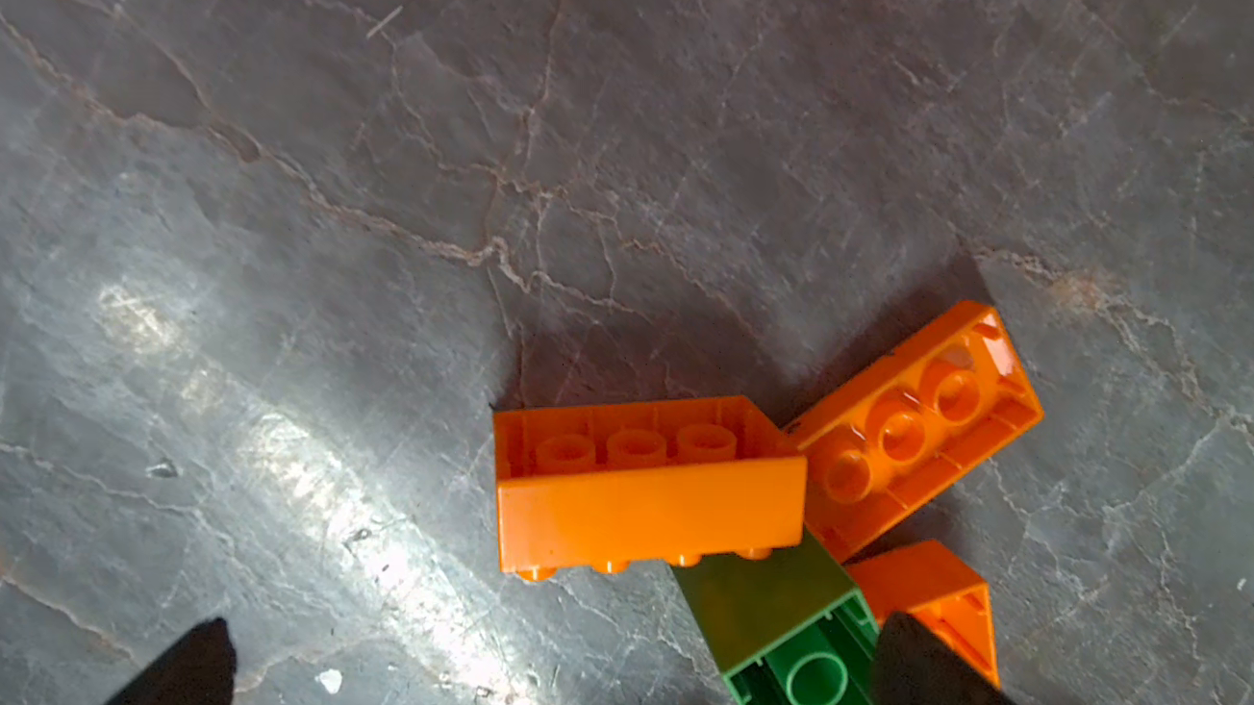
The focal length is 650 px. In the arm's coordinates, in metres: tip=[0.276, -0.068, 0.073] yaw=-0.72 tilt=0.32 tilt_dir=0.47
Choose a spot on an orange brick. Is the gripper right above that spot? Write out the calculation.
Orange brick: at (643, 501)
Going straight down, the gripper lands at: (524, 523)
Gap right in the image ≈ 0.024 m
Gap up in the image ≈ 0.003 m
Image right, in the arm's axes = (cos(yaw), sin(yaw)) = (cos(-0.72), sin(-0.72)) = (0.752, -0.659)
Image up, in the arm's axes = (-sin(yaw), cos(yaw)) = (0.659, 0.752)
Move = gap right * image right + gap up * image up = 0.024 * (0.752, -0.659) + 0.003 * (0.659, 0.752) = (0.020, -0.014) m
Target = tip + move = (0.276, -0.068) + (0.020, -0.014) = (0.296, -0.082) m
Distance to move = sqrt(0.020^2 + (-0.014)^2) = 0.024 m
Lined up (within 0.02 m)? 0.024 >= 0.02, so no
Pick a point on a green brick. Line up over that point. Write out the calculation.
Green brick: at (802, 689)
Going straight down, the gripper lands at: (524, 523)
Gap right in the image ≈ 0.057 m
Gap up in the image ≈ -0.036 m
Image right, in the arm's axes = (cos(yaw), sin(yaw)) = (cos(-0.72), sin(-0.72)) = (0.752, -0.659)
Image up, in the arm's axes = (-sin(yaw), cos(yaw)) = (0.659, 0.752)
Move = gap right * image right + gap up * image up = 0.057 * (0.752, -0.659) + (-0.036) * (0.659, 0.752) = (0.019, -0.065) m
Target = tip + move = (0.276, -0.068) + (0.019, -0.065) = (0.295, -0.133) m
Distance to move = sqrt(0.019^2 + (-0.065)^2) = 0.068 m
Lined up to begin with (within 0.02 m)? 0.068 >= 0.02, so no
